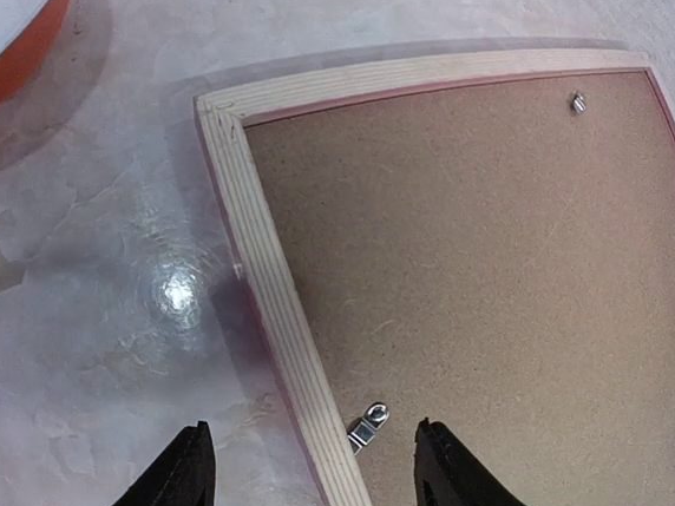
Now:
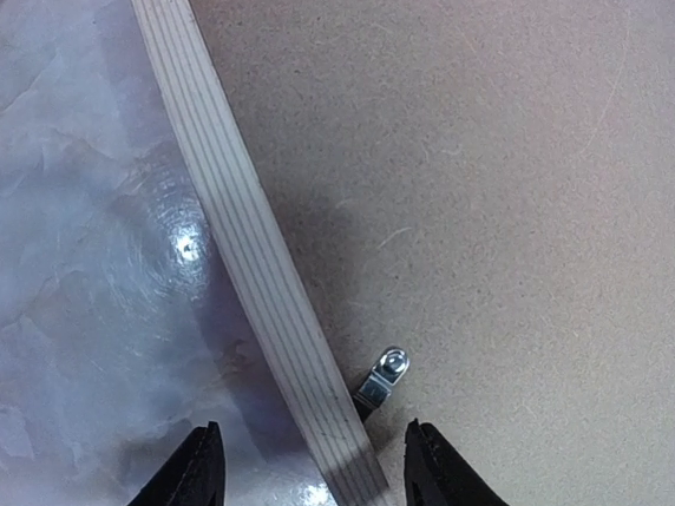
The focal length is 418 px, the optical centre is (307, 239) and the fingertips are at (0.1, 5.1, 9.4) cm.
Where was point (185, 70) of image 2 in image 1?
[246, 200]
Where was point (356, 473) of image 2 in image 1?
[349, 491]
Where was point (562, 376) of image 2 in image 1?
[505, 430]
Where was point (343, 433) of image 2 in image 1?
[341, 460]
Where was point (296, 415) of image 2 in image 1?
[307, 445]
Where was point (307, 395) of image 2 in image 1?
[316, 430]
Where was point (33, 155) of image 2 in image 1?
[115, 241]
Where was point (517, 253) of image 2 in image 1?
[473, 338]
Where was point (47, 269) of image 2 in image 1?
[123, 332]
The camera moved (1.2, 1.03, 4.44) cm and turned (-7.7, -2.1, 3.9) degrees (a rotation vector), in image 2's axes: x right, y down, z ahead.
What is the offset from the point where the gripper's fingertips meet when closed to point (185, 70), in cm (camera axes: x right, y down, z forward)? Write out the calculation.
Match in image 1: (246, 200)
Lens distortion: too large to triangulate
Depth ≈ 9.0 cm
Right of the camera ≈ -2.9 cm
Down from the camera ≈ -4.0 cm
From the fingertips = (right, down, depth) - fingertips = (-2.9, -4.0, 9.0) - (0.1, 5.1, 9.4) = (-3.0, -9.1, -0.4) cm
If I closed now, would that point be between the fingertips? no
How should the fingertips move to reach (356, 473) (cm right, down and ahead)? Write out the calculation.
Match in image 1: (349, 491)
Lens distortion: too large to triangulate
Depth ≈ 9.2 cm
Right of the camera ≈ 1.2 cm
Down from the camera ≈ 5.8 cm
From the fingertips = (right, down, depth) - fingertips = (1.2, 5.8, 9.2) - (0.1, 5.1, 9.4) = (1.1, 0.7, -0.2) cm
If I closed now, would that point be between the fingertips? yes
